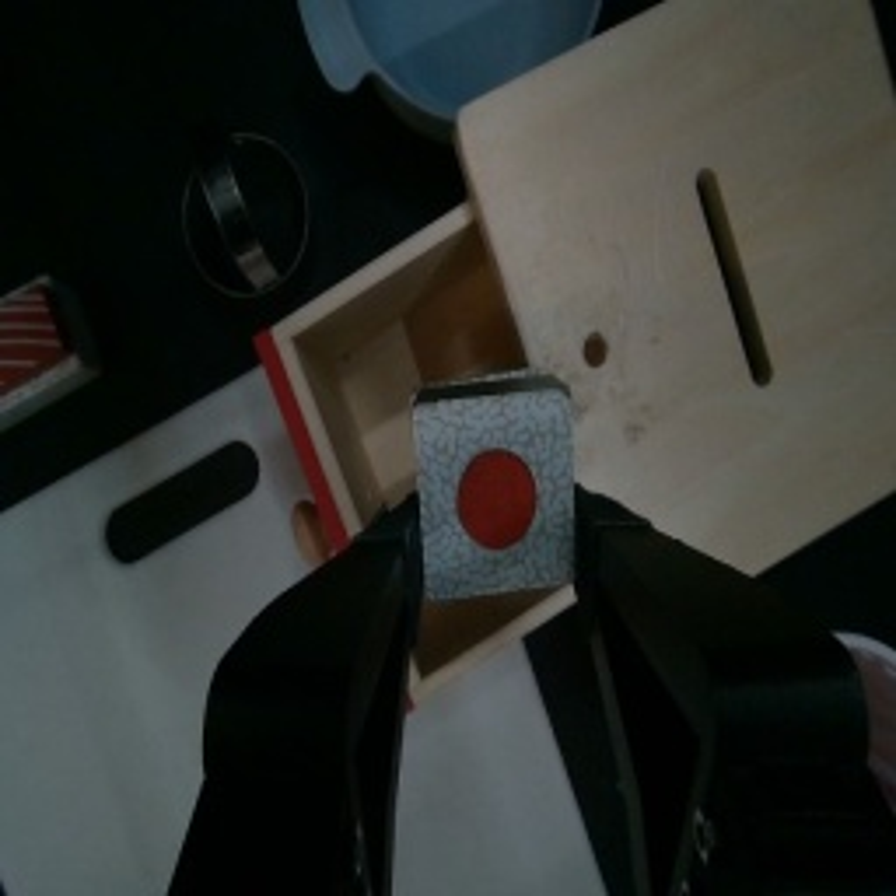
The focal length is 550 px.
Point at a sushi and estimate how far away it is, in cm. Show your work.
Position in the image: (491, 495)
Edge pixels: (416, 487), (570, 481)
Size in pixels = sqrt((570 - 416)^2 + (487 - 481)^2) = 154 px
True size: about 3.7 cm
Distance = focal length * true size / size in pixels = 550 * 3.7 / 154 = 13.2 cm
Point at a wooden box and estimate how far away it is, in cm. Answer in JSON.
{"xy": [666, 211], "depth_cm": 18.9}
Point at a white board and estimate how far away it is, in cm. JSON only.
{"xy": [141, 684], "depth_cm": 28.2}
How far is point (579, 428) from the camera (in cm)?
18.7
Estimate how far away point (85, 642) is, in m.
0.280
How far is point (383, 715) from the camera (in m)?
0.108
